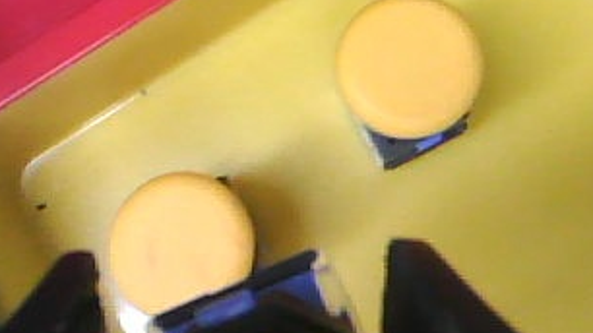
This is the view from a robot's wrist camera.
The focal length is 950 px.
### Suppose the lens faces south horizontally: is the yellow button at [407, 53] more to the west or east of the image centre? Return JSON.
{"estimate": "west"}

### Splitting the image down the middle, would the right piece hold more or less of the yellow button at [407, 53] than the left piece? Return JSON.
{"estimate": "more"}

